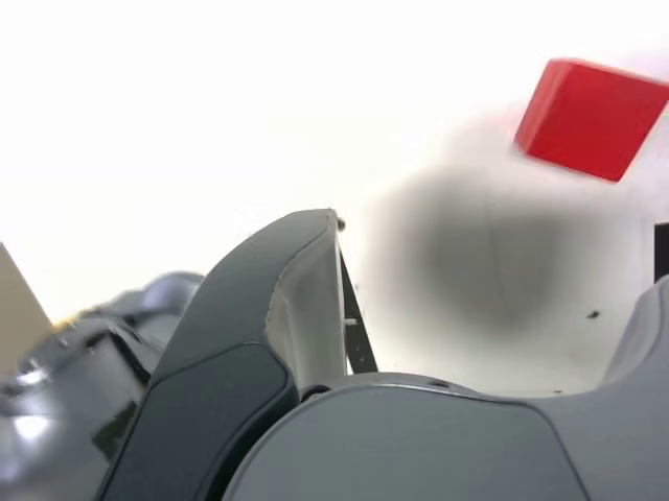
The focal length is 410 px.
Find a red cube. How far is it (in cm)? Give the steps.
Location: (587, 117)
Opposite edges: (531, 100), (648, 135)
Size in the image = √((648 - 531)² + (135 - 100)²) = 122 px
Real size ≈ 5.0 cm
Distance = focal length · real size / size in the image = 410 · 5.0 / 122 = 16.8 cm
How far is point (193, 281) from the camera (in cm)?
30.4
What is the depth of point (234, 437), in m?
0.060
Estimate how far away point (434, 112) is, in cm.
21.6
